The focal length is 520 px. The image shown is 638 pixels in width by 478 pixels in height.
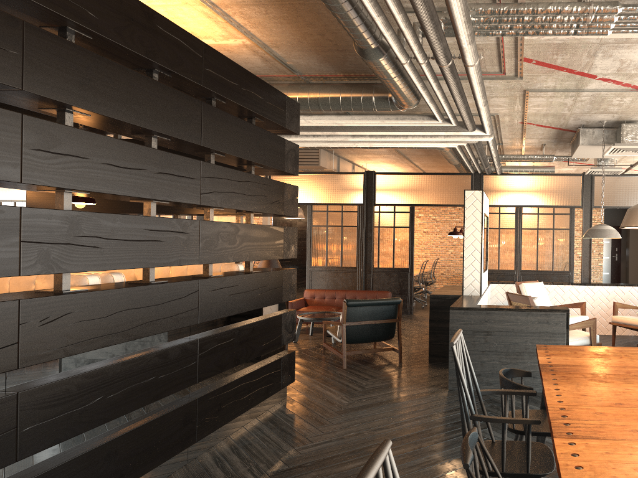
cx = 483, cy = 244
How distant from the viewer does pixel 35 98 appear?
2.28 meters

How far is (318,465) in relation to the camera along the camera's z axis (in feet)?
11.0

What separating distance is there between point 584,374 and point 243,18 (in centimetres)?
349

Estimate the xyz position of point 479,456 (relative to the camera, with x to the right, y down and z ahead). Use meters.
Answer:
(-0.01, 0.86, 2.09)

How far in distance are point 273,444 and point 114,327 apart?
1498mm

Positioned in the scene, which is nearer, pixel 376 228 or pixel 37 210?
pixel 37 210

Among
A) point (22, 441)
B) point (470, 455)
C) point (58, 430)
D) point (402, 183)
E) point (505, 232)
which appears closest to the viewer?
point (470, 455)

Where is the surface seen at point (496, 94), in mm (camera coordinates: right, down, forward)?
(136, -1646, 5683)

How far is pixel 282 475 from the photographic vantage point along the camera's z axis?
3.22m

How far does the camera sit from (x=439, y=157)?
998cm

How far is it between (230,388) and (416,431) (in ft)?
4.59

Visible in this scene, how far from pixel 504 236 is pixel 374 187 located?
8.92 ft

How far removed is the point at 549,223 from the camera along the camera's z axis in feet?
33.8

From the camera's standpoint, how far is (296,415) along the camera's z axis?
432 centimetres

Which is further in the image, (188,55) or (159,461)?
(188,55)

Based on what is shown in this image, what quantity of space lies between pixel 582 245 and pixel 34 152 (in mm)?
7891

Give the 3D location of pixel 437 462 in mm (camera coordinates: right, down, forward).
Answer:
(-298, 1451, 3438)

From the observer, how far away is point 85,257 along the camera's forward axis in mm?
2473

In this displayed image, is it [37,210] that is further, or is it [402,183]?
[402,183]

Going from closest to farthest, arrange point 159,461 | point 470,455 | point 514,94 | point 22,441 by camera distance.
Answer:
1. point 470,455
2. point 22,441
3. point 159,461
4. point 514,94

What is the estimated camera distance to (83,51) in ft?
8.02

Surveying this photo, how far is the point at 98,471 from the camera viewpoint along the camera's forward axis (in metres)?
2.58

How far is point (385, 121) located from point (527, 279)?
5.62 m
